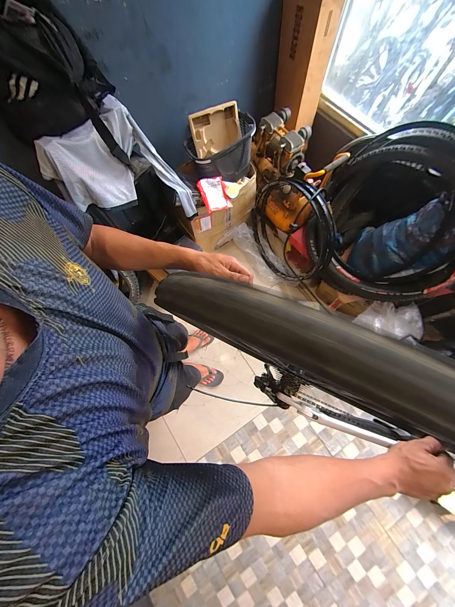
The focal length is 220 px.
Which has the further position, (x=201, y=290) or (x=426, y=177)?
(x=426, y=177)

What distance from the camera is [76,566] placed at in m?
0.142

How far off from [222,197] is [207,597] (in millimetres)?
1998

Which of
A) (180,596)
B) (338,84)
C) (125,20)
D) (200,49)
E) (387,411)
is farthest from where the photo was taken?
(338,84)

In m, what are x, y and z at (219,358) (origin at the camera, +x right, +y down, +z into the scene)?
(-0.048, 0.352, 1.412)

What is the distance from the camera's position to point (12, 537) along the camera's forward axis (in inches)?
5.26

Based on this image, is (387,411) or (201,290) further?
(387,411)

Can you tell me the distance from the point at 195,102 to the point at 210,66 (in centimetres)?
15.0

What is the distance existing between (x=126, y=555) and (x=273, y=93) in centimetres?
183.3

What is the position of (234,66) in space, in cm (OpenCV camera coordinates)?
(3.5, -116.2, 109.1)

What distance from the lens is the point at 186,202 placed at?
107.4cm

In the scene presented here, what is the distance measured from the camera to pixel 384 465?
1.251 feet

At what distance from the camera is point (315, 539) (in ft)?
3.783

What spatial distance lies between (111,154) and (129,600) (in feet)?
3.569

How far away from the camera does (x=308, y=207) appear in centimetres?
130.6

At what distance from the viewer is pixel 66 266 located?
24.6 centimetres

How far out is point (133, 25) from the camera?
0.781 m

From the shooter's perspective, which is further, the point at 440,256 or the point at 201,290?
the point at 440,256

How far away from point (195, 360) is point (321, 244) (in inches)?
39.69

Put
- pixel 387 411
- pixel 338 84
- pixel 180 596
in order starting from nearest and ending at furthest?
pixel 387 411 < pixel 180 596 < pixel 338 84

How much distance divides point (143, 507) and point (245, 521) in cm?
12.6

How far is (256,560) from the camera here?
3.698 ft

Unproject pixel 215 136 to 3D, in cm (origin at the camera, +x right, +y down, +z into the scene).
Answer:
(-6.0, -82.0, 109.3)
